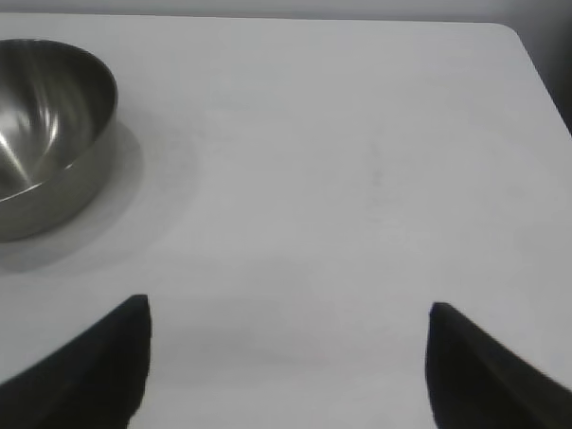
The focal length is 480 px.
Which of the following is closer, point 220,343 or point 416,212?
point 220,343

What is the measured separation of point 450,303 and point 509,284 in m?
0.06

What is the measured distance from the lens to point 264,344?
0.37m

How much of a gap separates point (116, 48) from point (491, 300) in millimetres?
539

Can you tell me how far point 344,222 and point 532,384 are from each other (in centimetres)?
36.3

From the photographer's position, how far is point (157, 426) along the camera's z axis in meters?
0.33

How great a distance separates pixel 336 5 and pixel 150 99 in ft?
1.04

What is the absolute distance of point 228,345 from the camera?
0.37 meters

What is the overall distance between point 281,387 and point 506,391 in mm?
283

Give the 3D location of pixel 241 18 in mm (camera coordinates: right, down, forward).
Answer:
(-67, -293, 726)

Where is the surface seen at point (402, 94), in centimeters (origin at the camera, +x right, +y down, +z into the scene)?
(13.8, -14.3, 57.5)

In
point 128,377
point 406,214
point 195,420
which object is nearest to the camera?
point 128,377

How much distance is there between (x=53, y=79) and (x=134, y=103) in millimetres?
94

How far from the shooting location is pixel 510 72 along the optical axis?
0.60 meters

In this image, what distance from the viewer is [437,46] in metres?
0.64

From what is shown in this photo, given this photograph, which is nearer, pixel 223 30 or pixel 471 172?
pixel 471 172

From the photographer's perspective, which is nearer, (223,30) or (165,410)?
(165,410)

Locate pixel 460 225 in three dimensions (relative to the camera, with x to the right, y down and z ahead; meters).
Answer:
(0.160, 0.010, 0.444)

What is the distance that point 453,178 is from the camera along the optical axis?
0.48 meters

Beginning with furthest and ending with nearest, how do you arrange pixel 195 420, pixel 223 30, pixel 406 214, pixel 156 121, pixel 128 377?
1. pixel 223 30
2. pixel 156 121
3. pixel 406 214
4. pixel 195 420
5. pixel 128 377

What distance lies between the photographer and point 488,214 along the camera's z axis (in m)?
0.45

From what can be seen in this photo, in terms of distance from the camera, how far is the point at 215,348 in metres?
0.37

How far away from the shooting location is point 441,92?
57.8 centimetres
